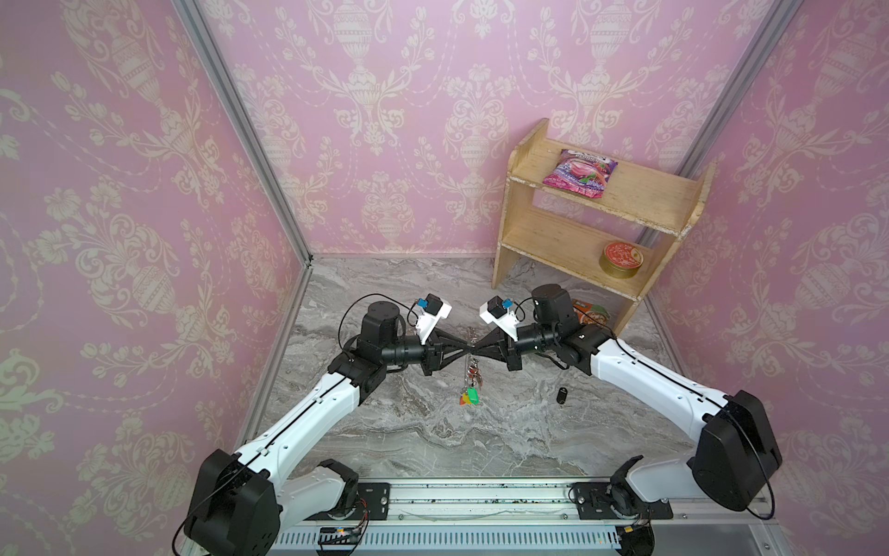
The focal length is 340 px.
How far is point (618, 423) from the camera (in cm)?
85.7
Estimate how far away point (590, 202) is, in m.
0.748
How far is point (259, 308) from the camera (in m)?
0.998
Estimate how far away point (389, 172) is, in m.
1.027
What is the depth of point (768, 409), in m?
0.747
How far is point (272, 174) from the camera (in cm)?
101.0
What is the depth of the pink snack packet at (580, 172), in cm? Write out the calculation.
Physical size ≈ 12.4 cm
Edges: (553, 165), (607, 180)
Size in the image = √((607 - 553)² + (180 - 165)²) = 56 px
Distance = focal length × physical size / size in the image = 340 × 12.4 / 56 = 75.3 cm
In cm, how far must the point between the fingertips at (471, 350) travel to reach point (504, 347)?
7.9
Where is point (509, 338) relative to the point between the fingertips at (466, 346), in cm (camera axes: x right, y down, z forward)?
8.1, -2.5, -5.1
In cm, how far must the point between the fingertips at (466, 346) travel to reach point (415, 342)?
12.0
